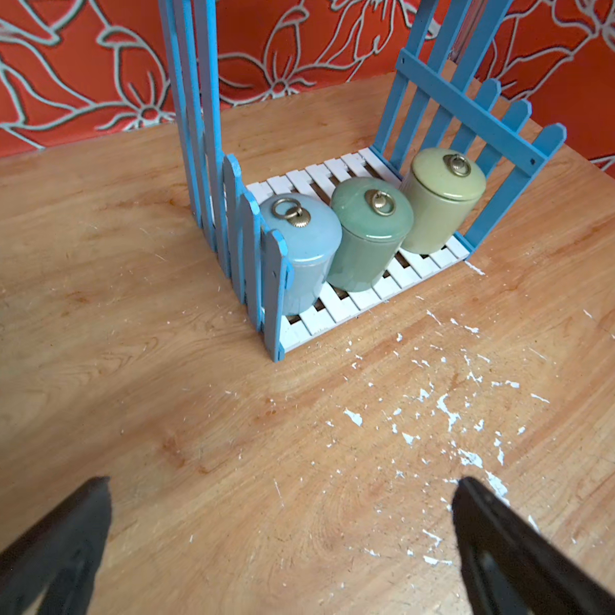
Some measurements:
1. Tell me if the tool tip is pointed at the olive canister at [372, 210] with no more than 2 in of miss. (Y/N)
N.
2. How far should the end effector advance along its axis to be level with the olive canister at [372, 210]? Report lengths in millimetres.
248
